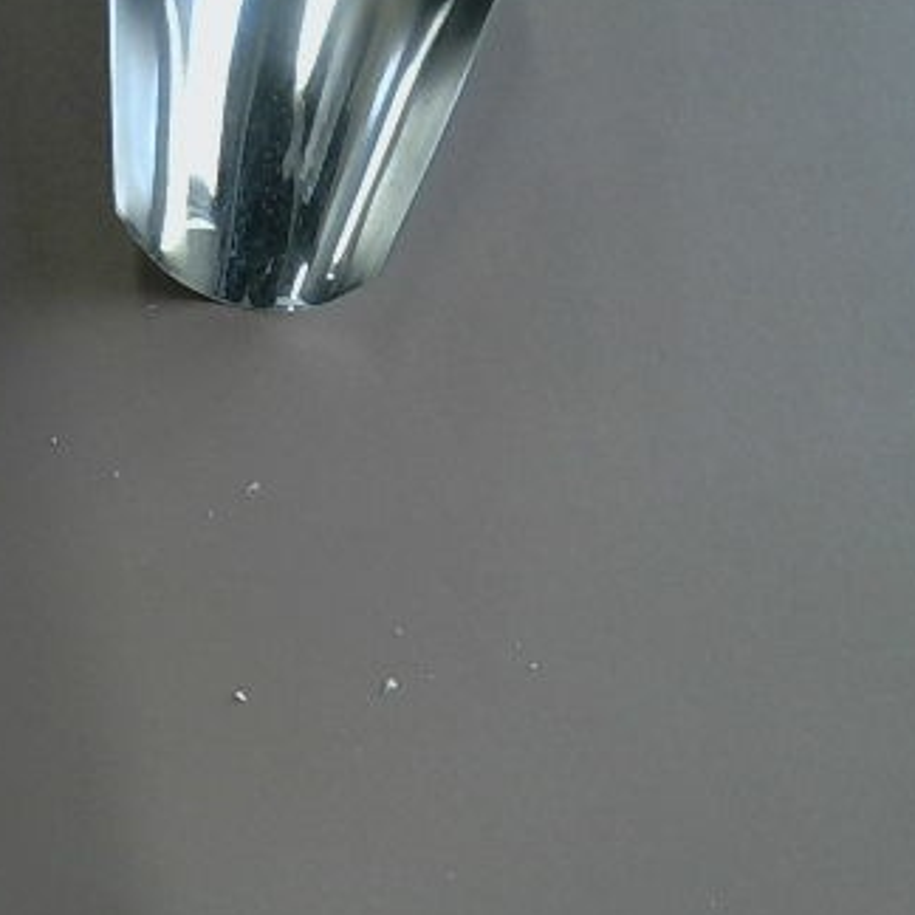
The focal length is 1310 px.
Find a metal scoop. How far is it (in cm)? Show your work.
Pixel: (249, 168)
Opposite edges: (114, 88), (458, 88)
Apparent size = 458 − 114 = 344 px
True size ≈ 8.3 cm
Distance from the camera = focal length × true size ÷ apparent size = 1310 × 8.3 ÷ 344 = 31.6 cm
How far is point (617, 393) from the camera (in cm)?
33.9
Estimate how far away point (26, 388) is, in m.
0.340
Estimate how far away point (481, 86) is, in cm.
33.7
